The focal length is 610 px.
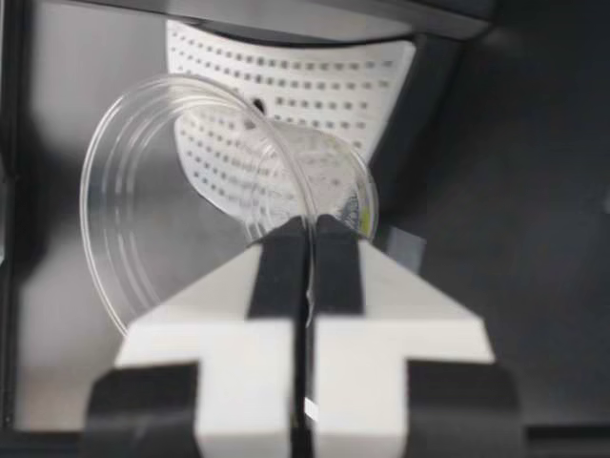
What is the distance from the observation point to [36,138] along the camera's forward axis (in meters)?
0.595

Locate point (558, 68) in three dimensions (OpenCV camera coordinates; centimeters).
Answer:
(9.7, -6.4, 23.0)

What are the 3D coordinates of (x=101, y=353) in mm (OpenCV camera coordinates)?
(-171, 98, 516)

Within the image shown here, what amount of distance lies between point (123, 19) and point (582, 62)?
35.5 cm

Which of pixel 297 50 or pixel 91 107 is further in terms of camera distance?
pixel 91 107

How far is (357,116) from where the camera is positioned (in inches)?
10.46

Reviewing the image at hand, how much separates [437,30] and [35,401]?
569 millimetres

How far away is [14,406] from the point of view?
67.1 centimetres

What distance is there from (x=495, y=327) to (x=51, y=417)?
19.66 inches

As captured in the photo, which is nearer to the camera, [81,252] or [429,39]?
[429,39]

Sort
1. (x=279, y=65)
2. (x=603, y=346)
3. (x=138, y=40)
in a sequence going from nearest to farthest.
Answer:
(x=603, y=346) → (x=279, y=65) → (x=138, y=40)

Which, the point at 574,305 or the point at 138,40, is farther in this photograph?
the point at 138,40

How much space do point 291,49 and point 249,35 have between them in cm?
2.5

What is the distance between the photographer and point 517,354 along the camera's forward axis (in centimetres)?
24.6

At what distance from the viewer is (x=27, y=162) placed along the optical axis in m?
0.615

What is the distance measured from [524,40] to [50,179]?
471 millimetres

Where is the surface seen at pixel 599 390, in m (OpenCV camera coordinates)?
(0.109, 0.056, 0.223)

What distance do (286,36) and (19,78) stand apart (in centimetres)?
45.1

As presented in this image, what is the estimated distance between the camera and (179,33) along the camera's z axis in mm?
345

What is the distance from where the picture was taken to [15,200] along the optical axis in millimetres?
631

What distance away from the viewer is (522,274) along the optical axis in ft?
0.798

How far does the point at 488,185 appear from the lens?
253 mm

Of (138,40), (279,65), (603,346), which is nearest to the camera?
(603,346)
